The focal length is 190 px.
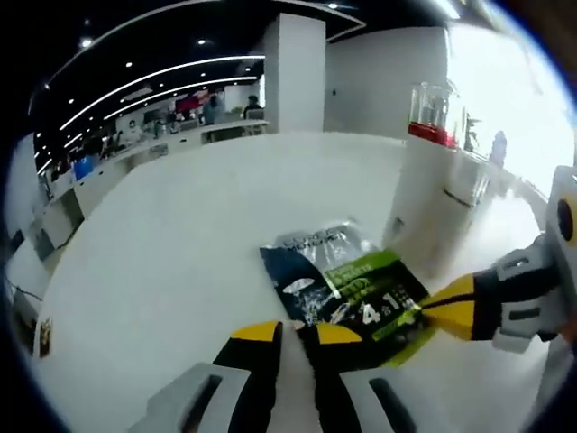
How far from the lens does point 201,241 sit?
0.195m

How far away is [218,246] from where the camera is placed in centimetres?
18.9

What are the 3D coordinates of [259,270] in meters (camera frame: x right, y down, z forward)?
(-0.034, 0.030, 0.165)

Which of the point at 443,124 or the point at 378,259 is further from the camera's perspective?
the point at 378,259

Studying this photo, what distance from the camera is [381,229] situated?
0.704 ft

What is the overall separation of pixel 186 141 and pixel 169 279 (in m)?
2.155

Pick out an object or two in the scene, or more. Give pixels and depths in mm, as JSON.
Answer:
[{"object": "white table", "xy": [162, 234], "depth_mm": 205}, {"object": "flat sachet", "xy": [347, 289], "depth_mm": 144}]

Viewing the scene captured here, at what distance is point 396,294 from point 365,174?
0.302 meters

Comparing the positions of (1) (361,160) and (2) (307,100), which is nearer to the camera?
(1) (361,160)

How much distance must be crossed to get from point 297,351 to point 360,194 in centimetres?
25.2

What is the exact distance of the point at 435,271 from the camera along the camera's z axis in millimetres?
150

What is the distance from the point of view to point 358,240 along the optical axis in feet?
0.640

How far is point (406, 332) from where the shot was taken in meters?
0.111

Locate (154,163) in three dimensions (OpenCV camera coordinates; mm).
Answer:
(-588, -295, 581)

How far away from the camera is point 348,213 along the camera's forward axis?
0.243 meters

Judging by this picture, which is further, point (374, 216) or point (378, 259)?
point (374, 216)

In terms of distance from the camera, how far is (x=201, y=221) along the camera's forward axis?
0.747 feet

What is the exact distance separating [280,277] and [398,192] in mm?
128
